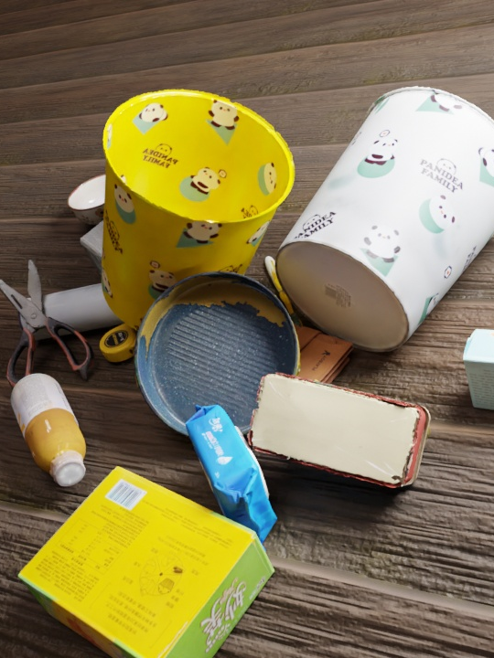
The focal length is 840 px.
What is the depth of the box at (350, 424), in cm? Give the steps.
Edges: (253, 410), (422, 450)
Actual size parallel to the image plane ≈ 17.6 cm
Size in the image = √((422 - 253)² + (450 - 410)²) = 174 px
Distance from the camera = focal length · actual size / size in the image = 840 · 17.6 / 174 = 85.0 cm
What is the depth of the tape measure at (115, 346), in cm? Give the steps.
Edges: (119, 325), (119, 363)
Actual size parallel to the image plane ≈ 5.3 cm
Size in the image = 363 - 325 = 38 px
Distance from the camera = focal length · actual size / size in the image = 840 · 5.3 / 38 = 117.2 cm
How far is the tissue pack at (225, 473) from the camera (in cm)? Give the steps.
Edges: (204, 405), (263, 542)
Actual size parallel to the image plane ≈ 15.6 cm
Size in the image = √((263 - 204)² + (542 - 405)²) = 149 px
Distance from the camera = focal length · actual size / size in the image = 840 · 15.6 / 149 = 87.9 cm
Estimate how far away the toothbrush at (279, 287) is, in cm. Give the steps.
Edges: (267, 255), (296, 323)
Actual size parallel to the image plane ≈ 10.2 cm
Size in the image = √((296 - 267)² + (323 - 255)²) = 74 px
Distance from the camera = focal length · actual size / size in the image = 840 · 10.2 / 74 = 115.8 cm
